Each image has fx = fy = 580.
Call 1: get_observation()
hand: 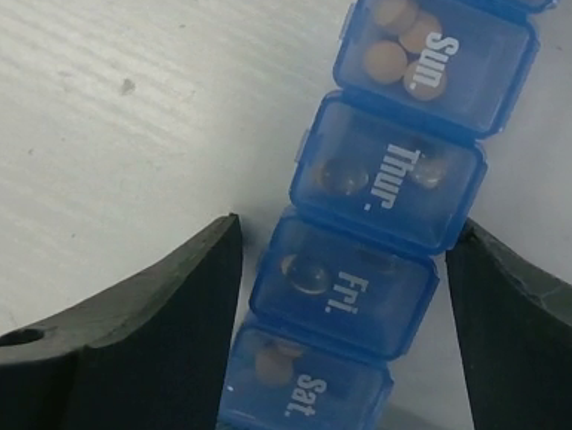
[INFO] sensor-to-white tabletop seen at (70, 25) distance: 143 mm.
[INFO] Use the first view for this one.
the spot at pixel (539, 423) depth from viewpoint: 78 mm.
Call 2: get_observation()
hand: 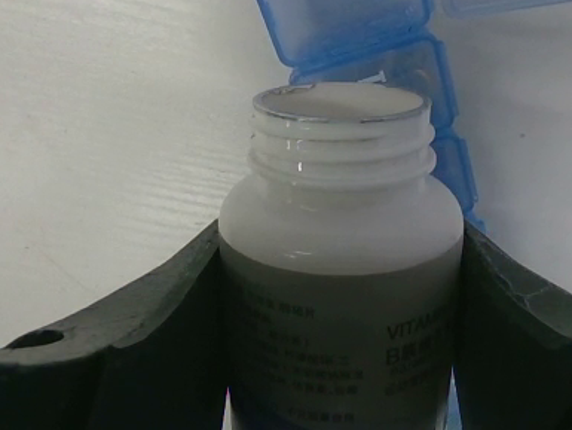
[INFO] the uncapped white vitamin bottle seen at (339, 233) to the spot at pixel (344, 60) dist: 58 mm.
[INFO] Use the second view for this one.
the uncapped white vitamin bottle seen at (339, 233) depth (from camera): 98 mm.
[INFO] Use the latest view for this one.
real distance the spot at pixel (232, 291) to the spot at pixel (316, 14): 68 mm.
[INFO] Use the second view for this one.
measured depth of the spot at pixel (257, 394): 115 mm.
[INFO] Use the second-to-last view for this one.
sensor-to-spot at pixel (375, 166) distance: 125 mm.
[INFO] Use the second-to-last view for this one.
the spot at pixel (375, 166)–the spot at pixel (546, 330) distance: 57 mm.
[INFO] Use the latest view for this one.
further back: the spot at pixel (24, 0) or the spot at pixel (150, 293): The spot at pixel (24, 0).
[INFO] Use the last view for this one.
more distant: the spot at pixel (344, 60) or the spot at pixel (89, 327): The spot at pixel (344, 60).
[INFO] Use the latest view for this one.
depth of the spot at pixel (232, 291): 114 mm.
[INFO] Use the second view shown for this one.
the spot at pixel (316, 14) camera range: 134 mm.
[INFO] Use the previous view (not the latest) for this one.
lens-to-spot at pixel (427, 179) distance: 125 mm.
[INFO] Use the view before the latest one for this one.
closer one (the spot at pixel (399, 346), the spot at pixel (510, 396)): The spot at pixel (510, 396).
